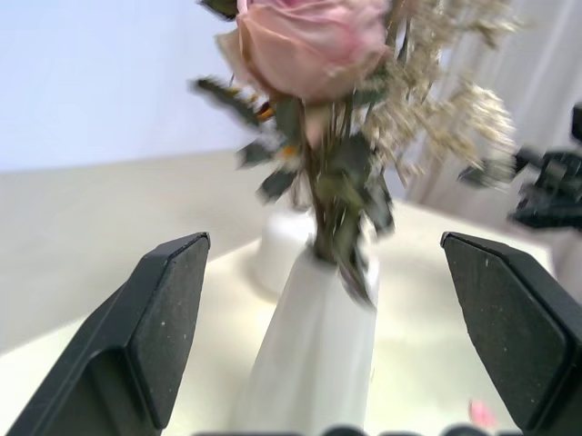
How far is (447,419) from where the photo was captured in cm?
27.7

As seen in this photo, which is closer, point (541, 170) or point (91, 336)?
point (91, 336)

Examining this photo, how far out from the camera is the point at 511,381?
7.3 cm

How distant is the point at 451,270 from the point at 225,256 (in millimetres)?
369

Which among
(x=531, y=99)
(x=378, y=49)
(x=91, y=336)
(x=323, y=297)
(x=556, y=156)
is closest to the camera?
(x=91, y=336)

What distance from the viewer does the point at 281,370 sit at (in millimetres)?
183

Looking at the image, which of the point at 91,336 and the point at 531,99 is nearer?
the point at 91,336

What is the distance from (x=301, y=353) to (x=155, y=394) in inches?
4.68

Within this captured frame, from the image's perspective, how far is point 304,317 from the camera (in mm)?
173

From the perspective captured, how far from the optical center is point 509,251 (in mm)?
79

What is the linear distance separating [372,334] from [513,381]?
4.50 inches

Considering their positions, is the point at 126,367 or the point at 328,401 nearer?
the point at 126,367

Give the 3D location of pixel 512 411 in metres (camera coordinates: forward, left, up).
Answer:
(0.073, -0.046, -0.040)

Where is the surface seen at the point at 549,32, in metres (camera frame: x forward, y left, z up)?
(0.985, -0.720, 0.528)

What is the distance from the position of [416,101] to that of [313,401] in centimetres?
14.9

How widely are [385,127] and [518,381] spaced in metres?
0.087

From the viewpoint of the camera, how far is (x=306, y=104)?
11.8cm

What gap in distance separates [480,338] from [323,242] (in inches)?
3.44

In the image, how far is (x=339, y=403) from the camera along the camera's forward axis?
184 millimetres

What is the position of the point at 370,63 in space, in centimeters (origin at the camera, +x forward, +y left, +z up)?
(10.8, -2.4, 4.8)

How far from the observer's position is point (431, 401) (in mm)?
290

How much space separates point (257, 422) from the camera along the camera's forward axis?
195 millimetres

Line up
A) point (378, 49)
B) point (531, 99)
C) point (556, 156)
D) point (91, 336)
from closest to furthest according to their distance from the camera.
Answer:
point (91, 336), point (378, 49), point (556, 156), point (531, 99)
